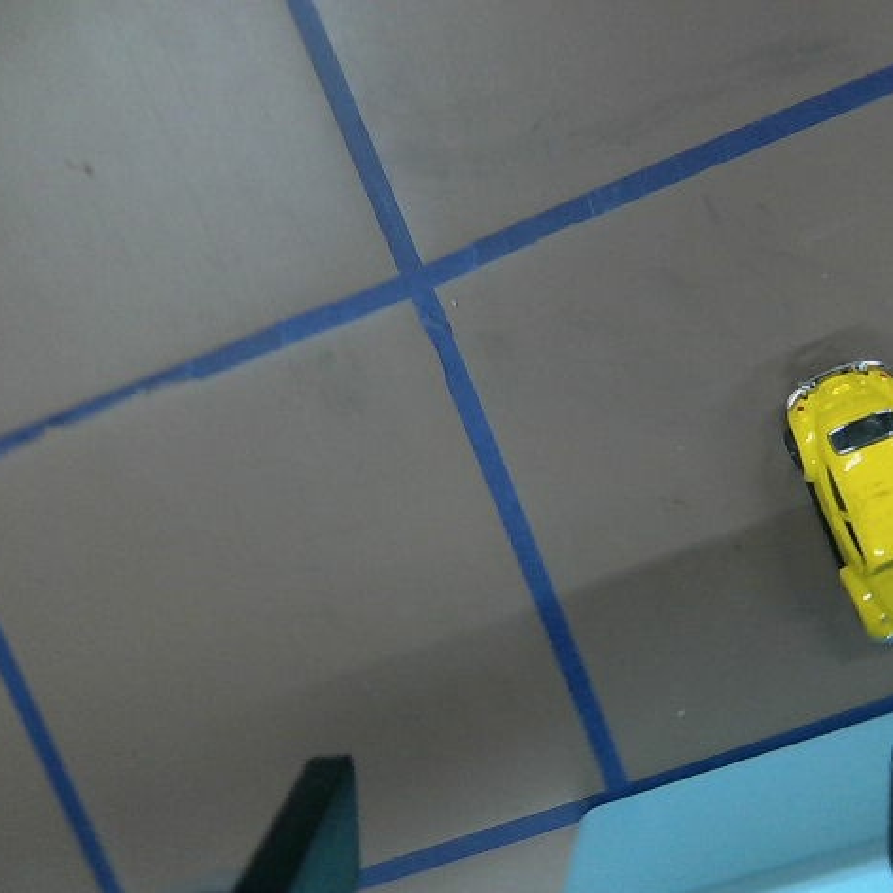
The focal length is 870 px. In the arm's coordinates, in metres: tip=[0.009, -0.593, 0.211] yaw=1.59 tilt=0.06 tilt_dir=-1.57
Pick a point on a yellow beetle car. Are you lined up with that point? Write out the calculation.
Yellow beetle car: at (854, 430)
Spot straight below the gripper: (612, 546)
Gap right in the picture: about 0.092 m
Gap up in the picture: about 0.050 m
Picture right, in the arm's axes = (cos(yaw), sin(yaw)) = (cos(1.59), sin(1.59)) = (-0.019, 1.000)
Picture up, in the arm's axes = (-sin(yaw), cos(yaw)) = (-1.000, -0.019)
Move = gap right * picture right + gap up * picture up = 0.092 * (-0.019, 1.000) + 0.050 * (-1.000, -0.019) = (-0.052, 0.091) m
Target = tip + move = (0.009, -0.593) + (-0.052, 0.091) = (-0.043, -0.502) m
Length of the move = sqrt((-0.052)^2 + 0.091^2) = 0.105 m
Lined up (within 0.02 m)? 0.105 >= 0.02, so no
